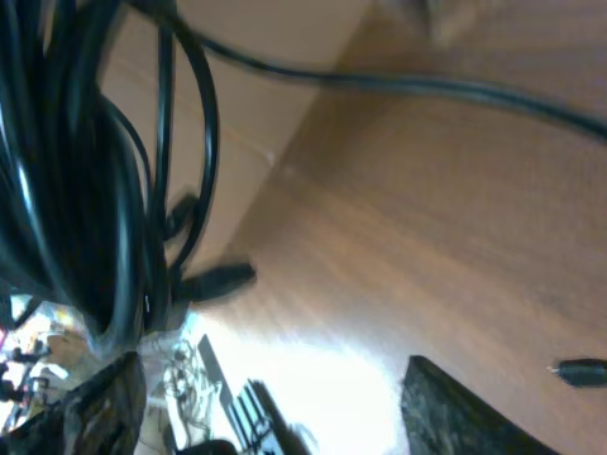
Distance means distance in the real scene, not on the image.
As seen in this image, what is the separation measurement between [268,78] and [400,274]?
529 mm

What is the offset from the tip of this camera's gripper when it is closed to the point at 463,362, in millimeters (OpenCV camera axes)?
(166, 100, 327)

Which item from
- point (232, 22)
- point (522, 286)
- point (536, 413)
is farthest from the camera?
point (232, 22)

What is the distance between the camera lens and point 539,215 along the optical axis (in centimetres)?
42.8

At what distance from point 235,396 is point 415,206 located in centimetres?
42.0

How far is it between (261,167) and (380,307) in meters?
0.480

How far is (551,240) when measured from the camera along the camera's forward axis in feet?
1.338

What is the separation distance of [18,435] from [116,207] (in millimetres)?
87

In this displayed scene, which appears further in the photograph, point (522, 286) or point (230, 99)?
point (230, 99)

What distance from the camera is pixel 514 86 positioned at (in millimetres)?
520

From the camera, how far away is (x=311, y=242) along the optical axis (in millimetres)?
697

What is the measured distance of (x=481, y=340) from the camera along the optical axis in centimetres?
41.7

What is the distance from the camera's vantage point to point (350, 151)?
72.2 cm

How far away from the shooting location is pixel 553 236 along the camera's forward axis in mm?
408

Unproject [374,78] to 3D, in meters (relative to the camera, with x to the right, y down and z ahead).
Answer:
(0.130, -0.273, 0.763)

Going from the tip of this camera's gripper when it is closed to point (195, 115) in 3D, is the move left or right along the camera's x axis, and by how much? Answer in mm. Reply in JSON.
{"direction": "left", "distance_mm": 211}

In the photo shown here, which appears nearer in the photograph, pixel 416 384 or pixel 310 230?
pixel 416 384

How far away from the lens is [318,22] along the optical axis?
0.864 metres

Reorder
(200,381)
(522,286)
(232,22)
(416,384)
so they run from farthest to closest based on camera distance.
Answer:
(200,381), (232,22), (522,286), (416,384)

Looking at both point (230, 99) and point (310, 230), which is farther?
point (230, 99)

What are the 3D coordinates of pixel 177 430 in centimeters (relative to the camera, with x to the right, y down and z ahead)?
(-72.4, 116.5, 230.3)

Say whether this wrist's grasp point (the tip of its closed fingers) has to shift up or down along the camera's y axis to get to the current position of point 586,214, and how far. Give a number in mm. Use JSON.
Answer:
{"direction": "up", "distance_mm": 47}

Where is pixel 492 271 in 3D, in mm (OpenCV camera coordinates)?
(195, 45, 439)

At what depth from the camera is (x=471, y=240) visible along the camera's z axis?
1.552 feet

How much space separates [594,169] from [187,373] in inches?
97.41

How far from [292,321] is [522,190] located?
369mm

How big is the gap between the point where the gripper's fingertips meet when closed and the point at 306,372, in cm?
51.0
